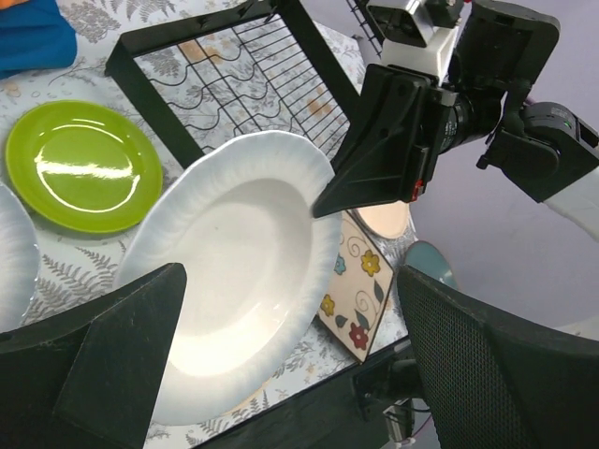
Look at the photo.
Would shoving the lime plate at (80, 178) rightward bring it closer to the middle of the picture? yes
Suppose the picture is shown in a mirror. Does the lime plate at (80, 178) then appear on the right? yes
